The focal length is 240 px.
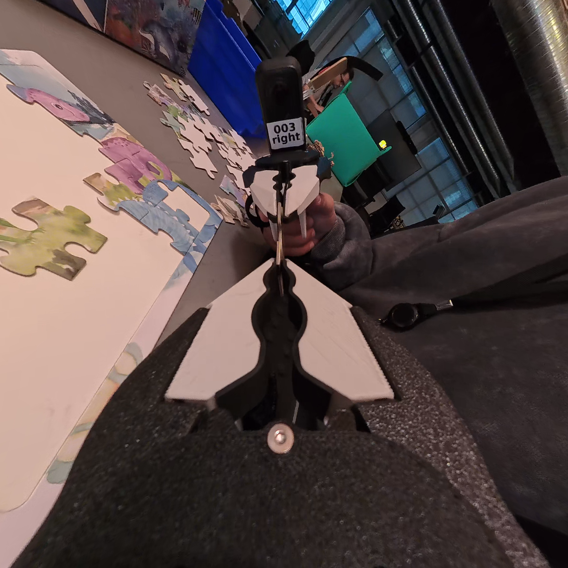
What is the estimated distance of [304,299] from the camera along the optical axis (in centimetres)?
10.0

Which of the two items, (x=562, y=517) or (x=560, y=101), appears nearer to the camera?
(x=562, y=517)

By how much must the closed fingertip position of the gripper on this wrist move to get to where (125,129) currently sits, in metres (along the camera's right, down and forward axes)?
(-0.173, -0.154, 0.107)

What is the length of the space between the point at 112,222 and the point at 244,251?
5.98 inches

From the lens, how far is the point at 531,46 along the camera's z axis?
2.524 metres

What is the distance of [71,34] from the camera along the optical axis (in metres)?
0.269

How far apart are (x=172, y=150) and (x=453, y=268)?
1.242 feet

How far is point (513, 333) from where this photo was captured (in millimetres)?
205

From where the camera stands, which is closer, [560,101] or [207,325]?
[207,325]

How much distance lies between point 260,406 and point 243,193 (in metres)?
0.329

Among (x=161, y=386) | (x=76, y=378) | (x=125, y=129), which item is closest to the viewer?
(x=161, y=386)

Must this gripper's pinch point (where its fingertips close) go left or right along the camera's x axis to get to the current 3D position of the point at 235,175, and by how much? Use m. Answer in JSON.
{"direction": "left", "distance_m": 0.082}

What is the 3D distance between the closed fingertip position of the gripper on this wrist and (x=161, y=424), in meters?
0.111

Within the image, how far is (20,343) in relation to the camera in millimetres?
123

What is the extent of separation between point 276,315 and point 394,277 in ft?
0.589

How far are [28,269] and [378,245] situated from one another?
0.421 m

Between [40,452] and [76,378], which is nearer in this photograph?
[40,452]

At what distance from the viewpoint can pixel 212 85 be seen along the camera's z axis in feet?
1.576

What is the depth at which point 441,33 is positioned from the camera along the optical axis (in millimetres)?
3984

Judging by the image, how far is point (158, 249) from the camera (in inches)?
8.49

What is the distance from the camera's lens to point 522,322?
208 mm

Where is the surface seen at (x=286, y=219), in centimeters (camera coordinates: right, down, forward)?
(0.2, -4.7, 17.5)

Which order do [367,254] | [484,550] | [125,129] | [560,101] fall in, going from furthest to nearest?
[560,101] > [367,254] > [125,129] > [484,550]

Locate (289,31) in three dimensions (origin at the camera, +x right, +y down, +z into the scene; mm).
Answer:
(106, -4870, 4602)

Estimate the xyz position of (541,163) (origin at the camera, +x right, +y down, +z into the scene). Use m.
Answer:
(4.167, -1.949, 3.852)

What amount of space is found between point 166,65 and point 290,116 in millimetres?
314

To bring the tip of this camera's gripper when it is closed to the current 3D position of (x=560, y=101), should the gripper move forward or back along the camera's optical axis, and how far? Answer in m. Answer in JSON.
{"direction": "forward", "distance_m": 2.472}
